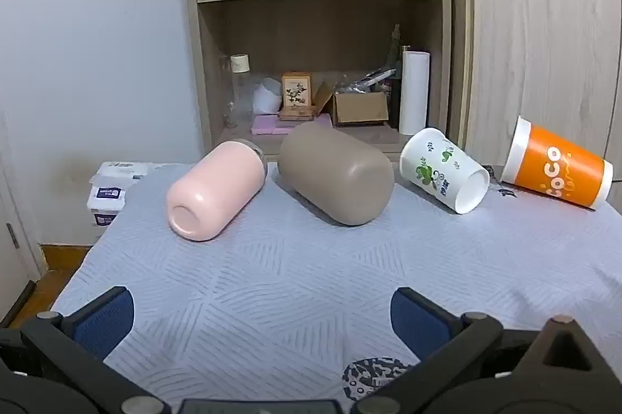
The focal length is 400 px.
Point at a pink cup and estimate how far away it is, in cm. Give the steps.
Location: (213, 190)
Edge pixels: (194, 165), (237, 214)
Size in the image = √((237 - 194)² + (214 - 165)²) = 65 px
Actual size ≈ 6.1 cm
Depth = focal length · actual size / size in the image = 400 · 6.1 / 65 = 37.5 cm
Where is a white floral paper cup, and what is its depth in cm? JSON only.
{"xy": [444, 169], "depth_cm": 36.9}
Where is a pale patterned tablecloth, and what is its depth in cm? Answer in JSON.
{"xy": [280, 285], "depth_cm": 30.7}
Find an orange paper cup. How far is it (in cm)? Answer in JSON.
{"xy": [558, 169], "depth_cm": 35.5}
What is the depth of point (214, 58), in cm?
82.2
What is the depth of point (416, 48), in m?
0.830
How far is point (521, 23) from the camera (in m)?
0.566
